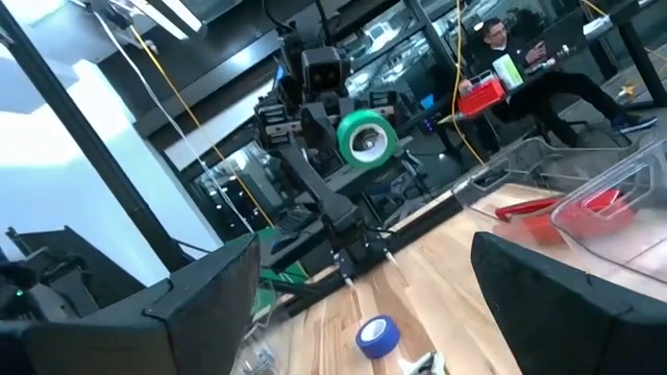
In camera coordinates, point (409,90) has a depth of 3.75 m.
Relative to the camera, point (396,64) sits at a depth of 3.73 m.
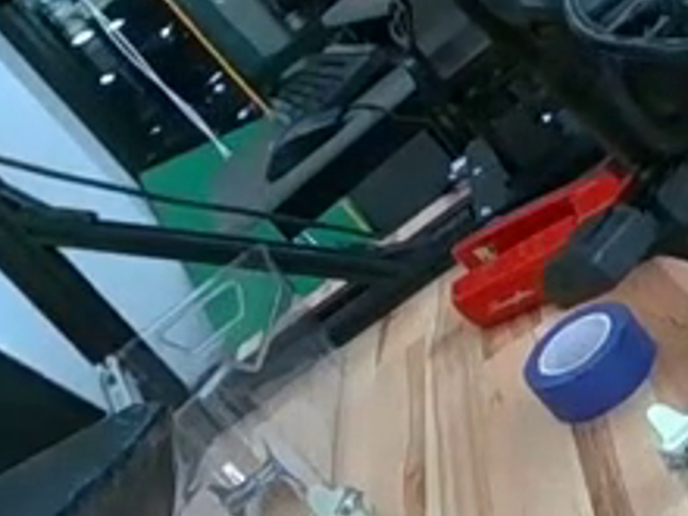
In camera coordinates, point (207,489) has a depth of 0.74 m.
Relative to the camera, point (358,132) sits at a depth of 1.19 m.
